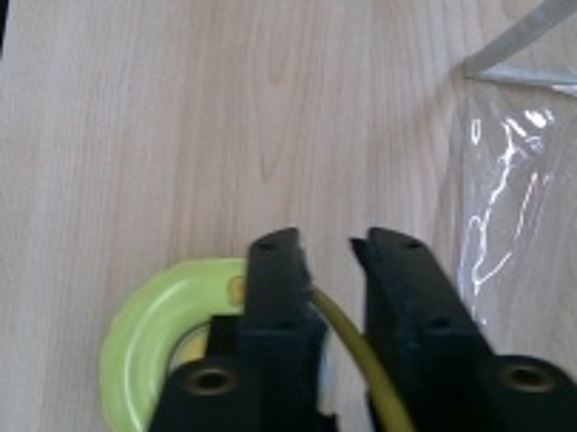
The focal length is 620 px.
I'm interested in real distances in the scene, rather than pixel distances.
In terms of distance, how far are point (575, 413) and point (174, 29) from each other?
0.272 metres

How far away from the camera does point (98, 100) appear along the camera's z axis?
0.938 feet

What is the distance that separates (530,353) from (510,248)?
52mm

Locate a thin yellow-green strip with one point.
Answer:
(365, 368)

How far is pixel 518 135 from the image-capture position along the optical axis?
1.057 feet

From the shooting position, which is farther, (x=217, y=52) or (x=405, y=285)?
(x=217, y=52)

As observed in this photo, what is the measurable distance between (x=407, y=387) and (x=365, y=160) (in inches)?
9.07

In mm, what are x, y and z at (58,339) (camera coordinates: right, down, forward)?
(-99, 53, 263)

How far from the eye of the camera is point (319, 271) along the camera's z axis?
289mm

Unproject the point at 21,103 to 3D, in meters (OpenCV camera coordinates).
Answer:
(-0.121, -0.051, 0.279)

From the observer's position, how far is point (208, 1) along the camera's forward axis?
1.002 feet

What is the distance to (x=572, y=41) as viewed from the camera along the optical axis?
13.35 inches

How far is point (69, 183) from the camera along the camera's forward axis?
0.276 metres

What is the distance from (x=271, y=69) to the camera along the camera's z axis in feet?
0.999

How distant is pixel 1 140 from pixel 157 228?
79mm

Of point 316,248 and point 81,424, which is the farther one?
point 316,248

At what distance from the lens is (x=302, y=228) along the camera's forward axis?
292 mm

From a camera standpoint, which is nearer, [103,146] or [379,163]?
[103,146]
